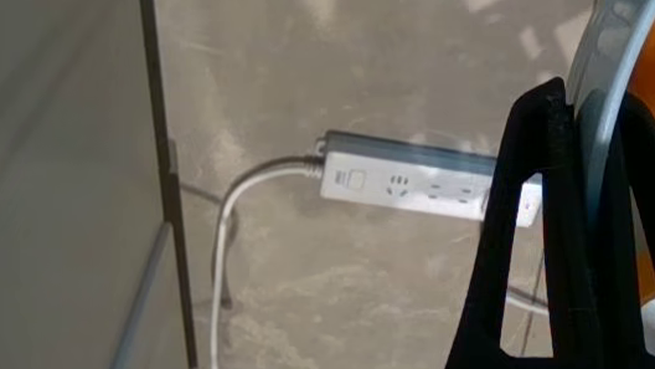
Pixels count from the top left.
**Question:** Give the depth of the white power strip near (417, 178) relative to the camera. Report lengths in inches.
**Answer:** 29.8 inches

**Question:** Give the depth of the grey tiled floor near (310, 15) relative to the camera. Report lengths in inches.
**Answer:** 27.6 inches

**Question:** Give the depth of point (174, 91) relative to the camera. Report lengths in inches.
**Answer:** 29.7 inches

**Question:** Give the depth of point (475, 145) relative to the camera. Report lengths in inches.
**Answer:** 30.2 inches

